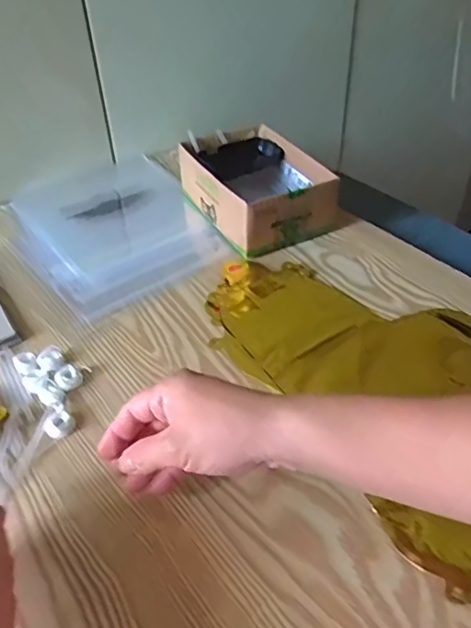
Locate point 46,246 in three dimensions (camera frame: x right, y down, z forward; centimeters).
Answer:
(-22.9, -8.1, 67.6)

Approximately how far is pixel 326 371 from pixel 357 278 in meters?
0.150

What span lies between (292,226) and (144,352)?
0.228 meters

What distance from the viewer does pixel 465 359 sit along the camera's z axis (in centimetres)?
50.5

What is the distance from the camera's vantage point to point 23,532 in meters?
0.390

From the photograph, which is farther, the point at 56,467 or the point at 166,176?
the point at 166,176

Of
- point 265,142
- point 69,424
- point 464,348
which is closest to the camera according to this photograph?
point 69,424

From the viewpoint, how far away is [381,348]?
0.508 meters

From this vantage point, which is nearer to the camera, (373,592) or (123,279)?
(373,592)

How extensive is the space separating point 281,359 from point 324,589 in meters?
0.208

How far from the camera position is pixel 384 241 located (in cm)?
65.3

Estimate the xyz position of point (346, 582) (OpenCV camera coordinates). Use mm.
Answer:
(72, 174, 357)

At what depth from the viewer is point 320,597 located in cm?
34.9

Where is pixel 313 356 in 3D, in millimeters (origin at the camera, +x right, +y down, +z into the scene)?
(72, 39, 509)

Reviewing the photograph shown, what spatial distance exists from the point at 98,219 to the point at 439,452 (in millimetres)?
551

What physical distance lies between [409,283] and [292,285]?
0.127 metres

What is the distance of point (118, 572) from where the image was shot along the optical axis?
0.367 metres

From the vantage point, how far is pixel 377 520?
38.3cm

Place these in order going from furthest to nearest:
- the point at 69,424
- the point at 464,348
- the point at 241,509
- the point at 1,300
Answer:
1. the point at 1,300
2. the point at 464,348
3. the point at 69,424
4. the point at 241,509

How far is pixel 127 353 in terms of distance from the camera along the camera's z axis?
1.733ft

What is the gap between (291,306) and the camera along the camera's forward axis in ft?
1.824

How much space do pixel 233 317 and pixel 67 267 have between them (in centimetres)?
21.6

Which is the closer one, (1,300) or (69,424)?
(69,424)
